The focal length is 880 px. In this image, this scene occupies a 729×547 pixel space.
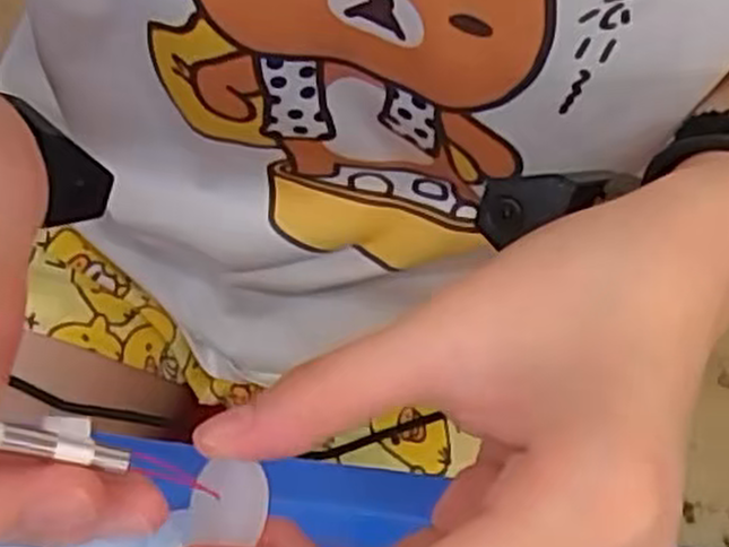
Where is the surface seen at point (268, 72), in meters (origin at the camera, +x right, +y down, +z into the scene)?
(-0.038, -0.080, 0.351)

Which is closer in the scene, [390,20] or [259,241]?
[390,20]

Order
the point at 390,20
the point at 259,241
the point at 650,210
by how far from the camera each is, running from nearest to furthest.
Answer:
the point at 650,210 → the point at 390,20 → the point at 259,241

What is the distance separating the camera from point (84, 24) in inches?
14.46

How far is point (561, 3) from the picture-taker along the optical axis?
0.289 metres

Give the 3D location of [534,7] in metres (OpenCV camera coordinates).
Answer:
(0.055, -0.087, 0.291)

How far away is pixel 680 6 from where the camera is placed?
0.293 metres

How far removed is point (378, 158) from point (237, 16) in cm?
10.6

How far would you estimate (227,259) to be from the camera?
461 millimetres

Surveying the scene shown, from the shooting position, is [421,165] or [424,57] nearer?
[424,57]

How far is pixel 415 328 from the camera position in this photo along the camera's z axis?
0.181 metres

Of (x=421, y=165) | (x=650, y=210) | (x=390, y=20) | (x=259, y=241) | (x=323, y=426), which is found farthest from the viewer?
(x=259, y=241)

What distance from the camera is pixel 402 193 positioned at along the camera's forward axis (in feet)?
1.427

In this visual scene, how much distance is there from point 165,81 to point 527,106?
15.7cm

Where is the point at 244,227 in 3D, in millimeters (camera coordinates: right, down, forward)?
(-61, -23, 449)

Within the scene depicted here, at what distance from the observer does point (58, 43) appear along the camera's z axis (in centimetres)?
37.5

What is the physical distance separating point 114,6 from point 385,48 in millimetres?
114

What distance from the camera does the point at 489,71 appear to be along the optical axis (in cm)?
32.1

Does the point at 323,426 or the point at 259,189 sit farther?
the point at 259,189

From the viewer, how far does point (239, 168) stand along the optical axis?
16.69 inches

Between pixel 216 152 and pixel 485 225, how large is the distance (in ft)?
0.569

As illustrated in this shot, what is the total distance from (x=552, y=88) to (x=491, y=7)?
4.5cm

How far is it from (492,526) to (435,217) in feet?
0.978
